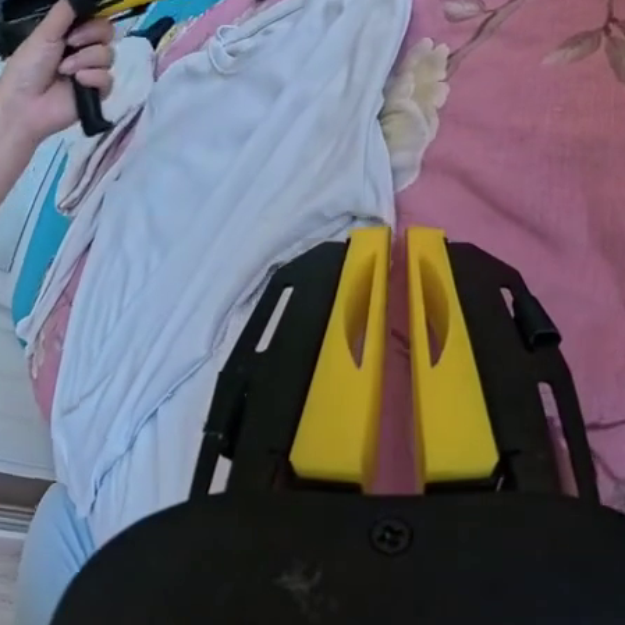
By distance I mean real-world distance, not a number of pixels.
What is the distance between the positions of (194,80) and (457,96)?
0.424m

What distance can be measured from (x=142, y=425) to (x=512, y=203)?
287mm

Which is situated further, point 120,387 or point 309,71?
point 120,387

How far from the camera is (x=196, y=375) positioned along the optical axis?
25.8 cm

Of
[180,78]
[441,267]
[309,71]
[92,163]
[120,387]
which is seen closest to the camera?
[441,267]

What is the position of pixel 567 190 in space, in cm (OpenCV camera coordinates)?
(9.6, -4.4, 12.1)

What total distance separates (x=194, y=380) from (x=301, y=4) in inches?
13.48

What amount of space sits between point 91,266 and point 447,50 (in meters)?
0.493

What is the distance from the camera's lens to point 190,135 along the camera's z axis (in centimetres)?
40.1

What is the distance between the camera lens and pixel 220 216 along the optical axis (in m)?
0.297

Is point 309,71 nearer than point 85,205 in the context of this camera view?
Yes

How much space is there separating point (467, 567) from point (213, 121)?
41.8cm

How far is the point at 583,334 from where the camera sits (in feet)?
0.362

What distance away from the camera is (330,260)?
10.4cm

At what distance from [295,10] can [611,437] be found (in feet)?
1.342

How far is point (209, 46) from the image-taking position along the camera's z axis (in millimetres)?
447

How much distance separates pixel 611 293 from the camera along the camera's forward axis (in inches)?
4.19

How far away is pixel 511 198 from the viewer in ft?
0.451

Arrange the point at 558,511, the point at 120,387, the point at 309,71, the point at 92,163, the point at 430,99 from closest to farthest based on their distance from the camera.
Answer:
the point at 558,511
the point at 430,99
the point at 309,71
the point at 120,387
the point at 92,163

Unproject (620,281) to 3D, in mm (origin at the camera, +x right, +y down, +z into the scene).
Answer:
(103, -6, 105)

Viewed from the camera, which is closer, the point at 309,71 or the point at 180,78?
the point at 309,71

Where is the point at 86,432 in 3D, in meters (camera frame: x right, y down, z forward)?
(-0.226, 0.125, 0.361)

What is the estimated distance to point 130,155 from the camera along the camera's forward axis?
0.535 meters
